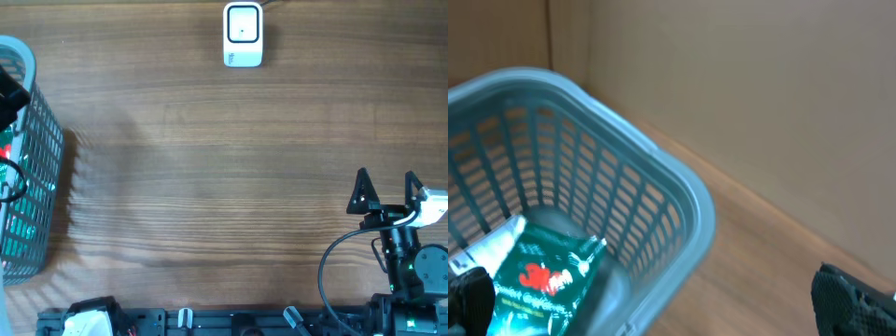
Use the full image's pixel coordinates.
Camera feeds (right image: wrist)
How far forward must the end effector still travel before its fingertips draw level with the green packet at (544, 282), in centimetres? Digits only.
24.7

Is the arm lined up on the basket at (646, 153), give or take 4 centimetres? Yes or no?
no

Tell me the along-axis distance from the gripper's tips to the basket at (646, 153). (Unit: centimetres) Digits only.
24.4

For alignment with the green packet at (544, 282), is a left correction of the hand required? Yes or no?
yes

